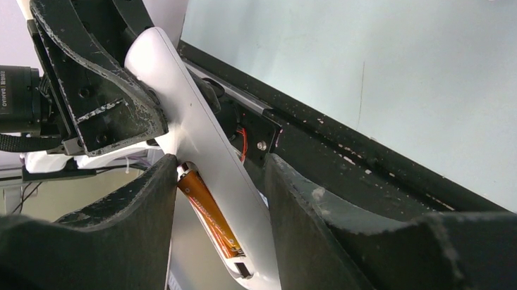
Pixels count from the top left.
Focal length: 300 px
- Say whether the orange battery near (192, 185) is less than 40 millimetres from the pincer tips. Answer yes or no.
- Yes.
